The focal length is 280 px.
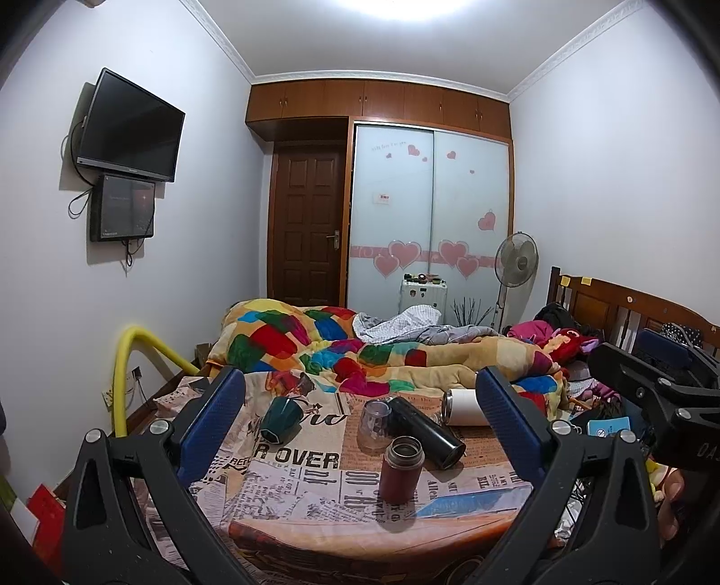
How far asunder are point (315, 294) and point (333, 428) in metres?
2.631

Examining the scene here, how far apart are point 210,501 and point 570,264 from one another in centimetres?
207.5

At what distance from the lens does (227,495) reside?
330 mm

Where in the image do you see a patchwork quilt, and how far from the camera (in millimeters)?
[360, 351], 1077 millimeters

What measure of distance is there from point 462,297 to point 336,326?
1535 millimetres

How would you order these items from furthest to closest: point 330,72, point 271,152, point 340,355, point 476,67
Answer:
point 271,152, point 330,72, point 476,67, point 340,355

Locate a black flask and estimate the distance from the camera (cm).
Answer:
(428,432), 45.5 cm

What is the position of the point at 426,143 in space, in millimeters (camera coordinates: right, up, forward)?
(585, 1316, 2193)

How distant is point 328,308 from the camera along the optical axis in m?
1.464

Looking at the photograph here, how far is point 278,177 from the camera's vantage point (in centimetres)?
287.2

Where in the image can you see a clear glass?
(372,425)

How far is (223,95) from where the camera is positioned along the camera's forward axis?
1605 mm

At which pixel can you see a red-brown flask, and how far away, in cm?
(401, 470), 32.2 cm

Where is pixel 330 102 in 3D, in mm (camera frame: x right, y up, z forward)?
(-277, 1705, 2098)

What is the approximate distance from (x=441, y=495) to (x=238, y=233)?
2.599m

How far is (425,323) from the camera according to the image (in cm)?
121.2

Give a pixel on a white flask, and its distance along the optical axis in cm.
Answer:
(466, 407), 50.9 cm

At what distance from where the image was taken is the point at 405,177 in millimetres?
2266

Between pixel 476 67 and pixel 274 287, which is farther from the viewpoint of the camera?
pixel 274 287

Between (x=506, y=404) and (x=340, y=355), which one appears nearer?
(x=506, y=404)

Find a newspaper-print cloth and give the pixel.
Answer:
(288, 486)

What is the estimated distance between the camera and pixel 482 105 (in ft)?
6.759

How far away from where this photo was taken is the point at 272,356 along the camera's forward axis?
0.878 meters
